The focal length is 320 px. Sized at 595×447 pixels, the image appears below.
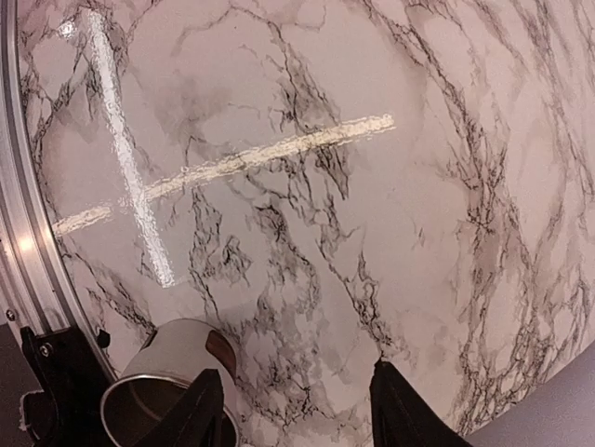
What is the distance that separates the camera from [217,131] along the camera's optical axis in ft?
0.659

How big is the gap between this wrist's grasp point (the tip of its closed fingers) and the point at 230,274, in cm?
12.8

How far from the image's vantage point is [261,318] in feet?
0.721

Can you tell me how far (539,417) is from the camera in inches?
10.03

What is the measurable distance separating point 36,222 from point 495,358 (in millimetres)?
425

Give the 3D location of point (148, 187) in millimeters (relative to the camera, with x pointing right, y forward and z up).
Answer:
(-95, 200, 22)

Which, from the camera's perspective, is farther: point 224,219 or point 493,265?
point 493,265

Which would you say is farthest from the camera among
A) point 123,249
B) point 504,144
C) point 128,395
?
point 504,144

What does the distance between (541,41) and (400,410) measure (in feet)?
1.185

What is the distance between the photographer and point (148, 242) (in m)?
0.204

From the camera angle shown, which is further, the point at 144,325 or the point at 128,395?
the point at 144,325

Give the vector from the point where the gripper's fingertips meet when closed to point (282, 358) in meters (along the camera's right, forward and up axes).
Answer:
(-0.008, 0.132, -0.051)

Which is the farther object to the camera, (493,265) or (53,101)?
(493,265)

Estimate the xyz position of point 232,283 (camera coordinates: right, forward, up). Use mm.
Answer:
(-39, 214, -43)

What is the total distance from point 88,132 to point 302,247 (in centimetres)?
17.2

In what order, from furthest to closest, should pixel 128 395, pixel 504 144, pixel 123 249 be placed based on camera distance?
1. pixel 504 144
2. pixel 123 249
3. pixel 128 395

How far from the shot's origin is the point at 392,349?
236 millimetres

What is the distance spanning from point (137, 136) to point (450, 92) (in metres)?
0.234

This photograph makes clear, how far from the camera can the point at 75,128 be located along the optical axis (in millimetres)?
187

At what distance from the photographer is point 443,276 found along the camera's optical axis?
0.234m

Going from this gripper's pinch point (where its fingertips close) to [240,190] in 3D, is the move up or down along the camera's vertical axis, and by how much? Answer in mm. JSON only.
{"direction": "up", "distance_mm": 71}

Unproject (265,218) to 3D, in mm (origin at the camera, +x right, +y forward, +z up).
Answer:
(-17, 212, 2)

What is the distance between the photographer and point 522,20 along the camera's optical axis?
217 mm

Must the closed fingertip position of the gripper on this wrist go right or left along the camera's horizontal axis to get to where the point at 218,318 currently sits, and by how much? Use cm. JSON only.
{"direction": "left", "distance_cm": 5.3}

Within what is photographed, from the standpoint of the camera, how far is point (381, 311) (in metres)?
0.230

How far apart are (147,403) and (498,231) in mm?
304

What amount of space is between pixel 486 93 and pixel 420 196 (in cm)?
11.3
